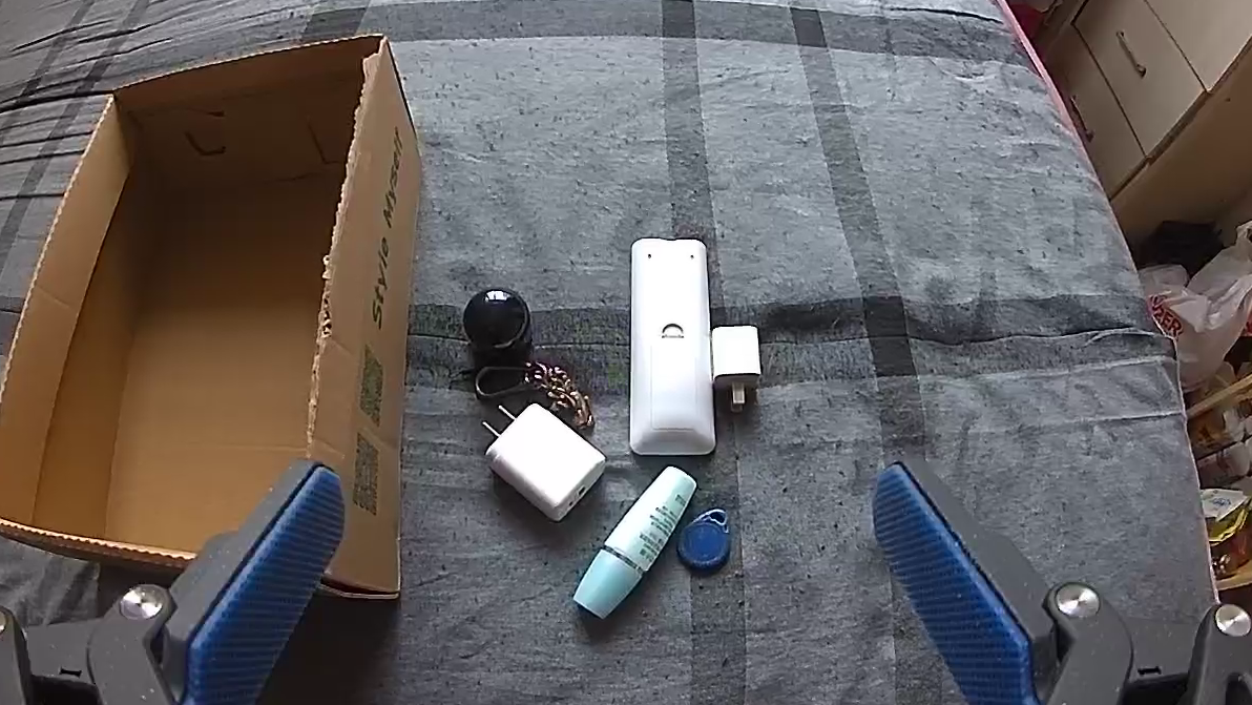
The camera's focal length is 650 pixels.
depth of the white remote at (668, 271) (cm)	39
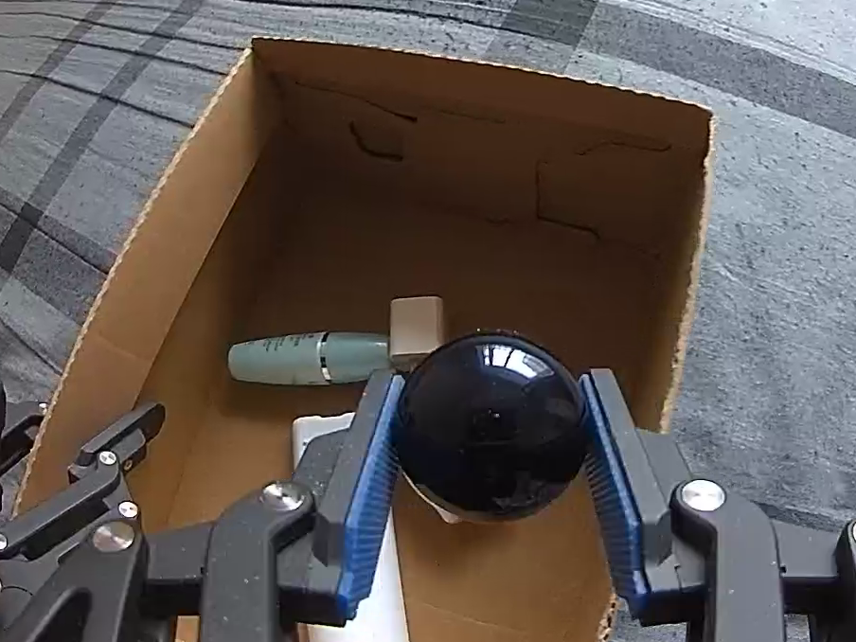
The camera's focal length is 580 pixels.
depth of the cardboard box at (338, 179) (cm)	34
